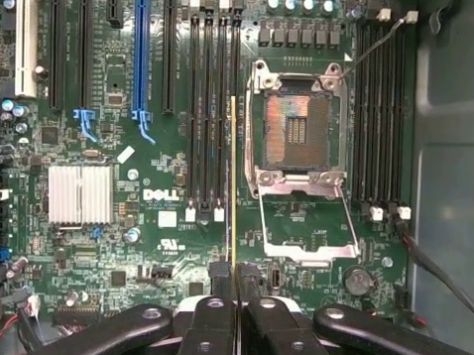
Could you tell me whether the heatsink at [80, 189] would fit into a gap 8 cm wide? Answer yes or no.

yes

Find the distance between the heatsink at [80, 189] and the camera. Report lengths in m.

About 0.285 m from the camera.

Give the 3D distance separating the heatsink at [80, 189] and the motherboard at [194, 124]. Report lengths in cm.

I'd say 9.6 cm.

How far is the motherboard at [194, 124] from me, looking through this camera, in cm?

About 29.1 cm from the camera.

